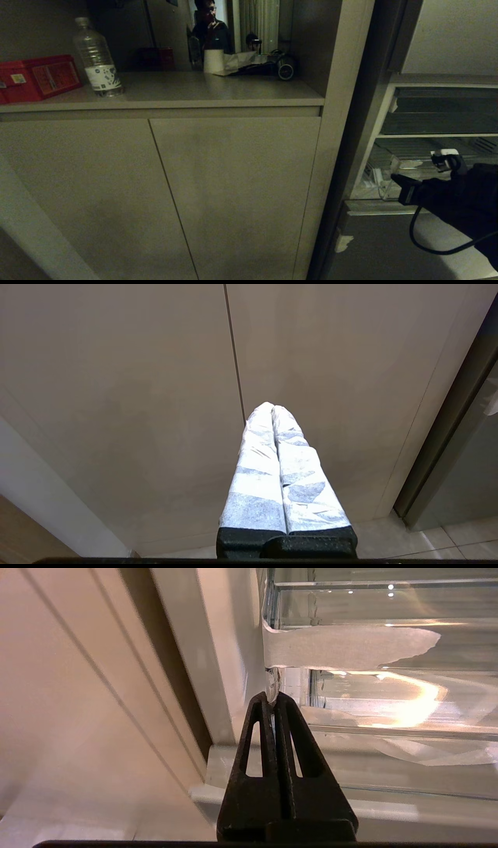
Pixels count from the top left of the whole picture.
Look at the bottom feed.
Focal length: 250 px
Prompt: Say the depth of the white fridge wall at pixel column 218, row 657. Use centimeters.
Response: around 18.8 centimeters

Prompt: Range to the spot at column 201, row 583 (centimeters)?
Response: around 14.9 centimeters

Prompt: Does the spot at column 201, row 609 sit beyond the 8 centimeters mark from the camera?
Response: yes

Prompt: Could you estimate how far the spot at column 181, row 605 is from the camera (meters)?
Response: around 0.154 meters

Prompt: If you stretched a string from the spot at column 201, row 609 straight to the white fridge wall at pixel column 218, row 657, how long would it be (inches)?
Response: around 1.6 inches

